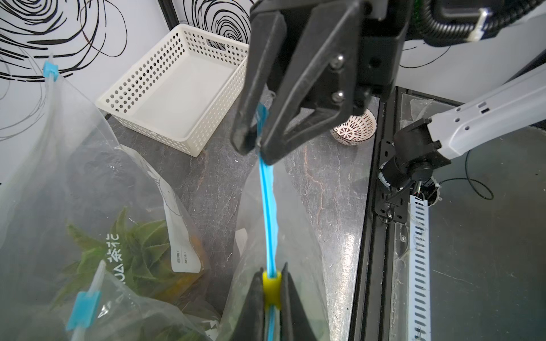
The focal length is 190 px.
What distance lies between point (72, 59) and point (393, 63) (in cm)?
66.5

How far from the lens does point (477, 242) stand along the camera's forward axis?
0.399 metres

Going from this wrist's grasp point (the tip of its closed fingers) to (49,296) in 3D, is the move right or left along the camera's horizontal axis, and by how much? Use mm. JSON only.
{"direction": "left", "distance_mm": 143}

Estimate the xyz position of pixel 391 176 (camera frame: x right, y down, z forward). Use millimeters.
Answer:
(263, 9, 418)

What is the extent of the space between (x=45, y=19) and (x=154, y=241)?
0.524m

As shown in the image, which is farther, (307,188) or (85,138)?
(307,188)

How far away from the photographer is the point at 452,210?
1.404 ft

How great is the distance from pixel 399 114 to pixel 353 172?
23.9 centimetres

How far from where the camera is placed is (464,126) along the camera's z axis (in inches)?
11.16

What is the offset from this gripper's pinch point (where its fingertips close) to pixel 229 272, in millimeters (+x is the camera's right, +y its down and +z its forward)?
(-80, 133, 275)

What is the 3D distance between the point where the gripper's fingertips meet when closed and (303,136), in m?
0.078

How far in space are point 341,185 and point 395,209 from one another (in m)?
0.122

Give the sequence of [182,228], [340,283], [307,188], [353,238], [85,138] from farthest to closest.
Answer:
[307,188] > [353,238] > [340,283] > [182,228] > [85,138]

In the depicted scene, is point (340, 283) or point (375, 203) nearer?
point (340, 283)

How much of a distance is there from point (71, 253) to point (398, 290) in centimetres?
47.3

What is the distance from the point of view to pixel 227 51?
57.4 centimetres

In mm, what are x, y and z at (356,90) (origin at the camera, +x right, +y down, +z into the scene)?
(59, -53, 131)

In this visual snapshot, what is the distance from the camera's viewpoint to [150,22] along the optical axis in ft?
1.970

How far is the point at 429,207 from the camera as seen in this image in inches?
16.93

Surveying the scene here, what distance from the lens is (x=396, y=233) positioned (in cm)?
40.4

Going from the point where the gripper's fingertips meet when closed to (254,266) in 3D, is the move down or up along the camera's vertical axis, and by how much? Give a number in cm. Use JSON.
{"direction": "down", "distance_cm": 7.1}

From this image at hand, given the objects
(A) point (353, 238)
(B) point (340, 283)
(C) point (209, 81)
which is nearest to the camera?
(B) point (340, 283)

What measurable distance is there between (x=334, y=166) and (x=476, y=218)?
32.1 cm

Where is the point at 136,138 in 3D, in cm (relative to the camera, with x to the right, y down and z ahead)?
(-35.3, -8.3, 49.8)

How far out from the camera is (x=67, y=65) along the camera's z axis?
1.459 ft

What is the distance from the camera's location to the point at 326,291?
1.182 ft

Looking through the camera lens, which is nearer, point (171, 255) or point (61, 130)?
point (61, 130)
